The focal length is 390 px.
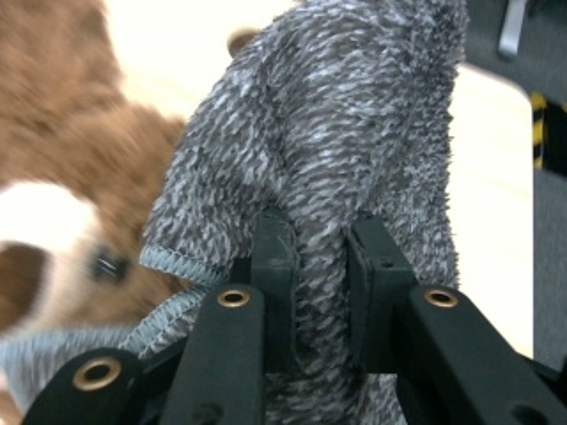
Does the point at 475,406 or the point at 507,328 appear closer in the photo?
the point at 475,406

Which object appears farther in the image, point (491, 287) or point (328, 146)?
point (491, 287)

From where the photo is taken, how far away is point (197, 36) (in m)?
0.322

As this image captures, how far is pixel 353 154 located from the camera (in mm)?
94

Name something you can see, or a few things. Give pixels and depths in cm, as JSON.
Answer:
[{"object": "grey knit cloth", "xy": [332, 151], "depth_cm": 9.4}]

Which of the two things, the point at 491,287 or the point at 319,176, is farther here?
the point at 491,287

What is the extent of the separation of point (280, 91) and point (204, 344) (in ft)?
0.219

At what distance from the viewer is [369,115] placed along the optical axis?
96mm

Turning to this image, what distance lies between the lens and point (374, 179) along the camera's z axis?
0.330ft

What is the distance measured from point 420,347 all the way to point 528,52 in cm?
186.9

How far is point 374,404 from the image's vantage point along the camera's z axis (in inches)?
3.74

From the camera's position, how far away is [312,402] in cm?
9.0

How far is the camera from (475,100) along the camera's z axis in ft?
1.136

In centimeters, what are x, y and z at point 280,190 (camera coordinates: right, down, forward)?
(-0.1, -0.6, 10.1)

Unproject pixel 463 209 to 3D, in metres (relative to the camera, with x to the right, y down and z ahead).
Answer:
(0.133, -0.002, 0.285)

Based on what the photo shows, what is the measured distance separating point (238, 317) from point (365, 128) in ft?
0.184

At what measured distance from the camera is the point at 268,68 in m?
0.100

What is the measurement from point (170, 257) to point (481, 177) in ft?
0.918
